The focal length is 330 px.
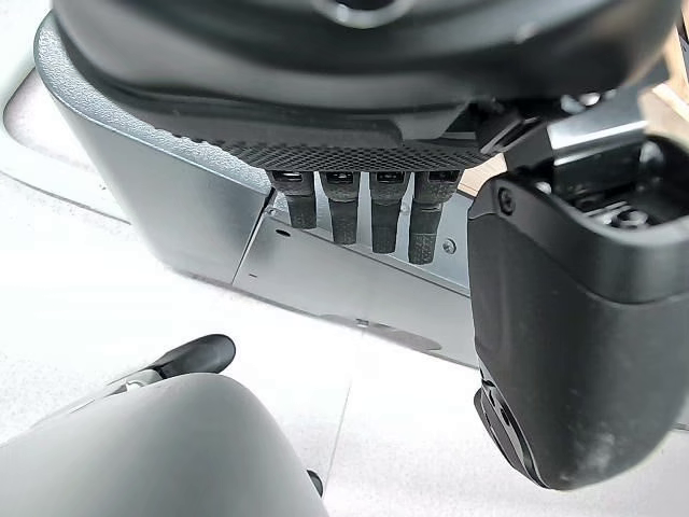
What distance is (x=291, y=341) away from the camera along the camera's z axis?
62.0 cm

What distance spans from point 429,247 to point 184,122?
12.1cm

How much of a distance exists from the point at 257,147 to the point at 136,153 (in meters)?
0.166

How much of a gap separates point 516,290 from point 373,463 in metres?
0.678

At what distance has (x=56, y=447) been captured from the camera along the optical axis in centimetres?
18.0

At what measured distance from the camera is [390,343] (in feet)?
2.316

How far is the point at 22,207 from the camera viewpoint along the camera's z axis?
1.634 feet

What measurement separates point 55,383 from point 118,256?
0.206 metres

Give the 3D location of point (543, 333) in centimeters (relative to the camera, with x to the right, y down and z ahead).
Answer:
(3.8, 1.3, 6.9)

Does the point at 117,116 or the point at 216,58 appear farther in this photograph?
the point at 117,116

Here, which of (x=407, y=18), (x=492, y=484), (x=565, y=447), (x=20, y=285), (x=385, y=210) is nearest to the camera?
(x=407, y=18)

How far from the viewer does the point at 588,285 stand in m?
0.058

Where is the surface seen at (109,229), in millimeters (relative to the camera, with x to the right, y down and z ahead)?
(-414, -66, 545)

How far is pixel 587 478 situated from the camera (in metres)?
0.096

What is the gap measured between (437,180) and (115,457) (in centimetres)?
19.8

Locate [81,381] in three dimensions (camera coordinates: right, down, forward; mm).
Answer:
(-423, 170, 500)

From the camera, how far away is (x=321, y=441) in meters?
0.608

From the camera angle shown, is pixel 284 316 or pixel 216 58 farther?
pixel 284 316

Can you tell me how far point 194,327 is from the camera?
1.859 ft

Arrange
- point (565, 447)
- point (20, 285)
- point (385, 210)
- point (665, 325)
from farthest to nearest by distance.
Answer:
point (20, 285)
point (385, 210)
point (565, 447)
point (665, 325)

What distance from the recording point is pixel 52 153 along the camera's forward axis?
1.691 ft

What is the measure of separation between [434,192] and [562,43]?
0.080 m

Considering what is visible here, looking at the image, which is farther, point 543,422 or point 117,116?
point 117,116
